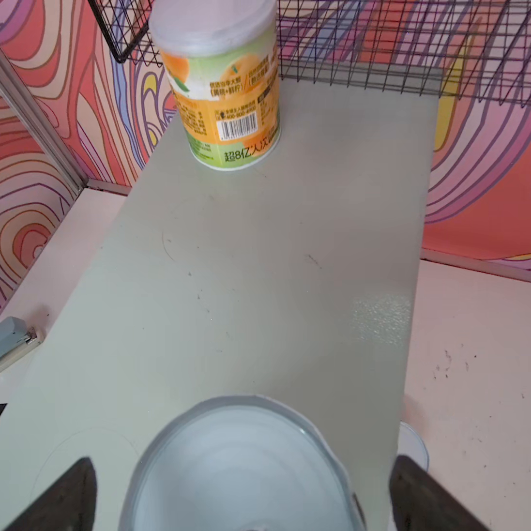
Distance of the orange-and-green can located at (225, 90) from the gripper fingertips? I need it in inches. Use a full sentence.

The orange-and-green can located at (225, 90) lies roughly 7.6 inches from the fingertips.

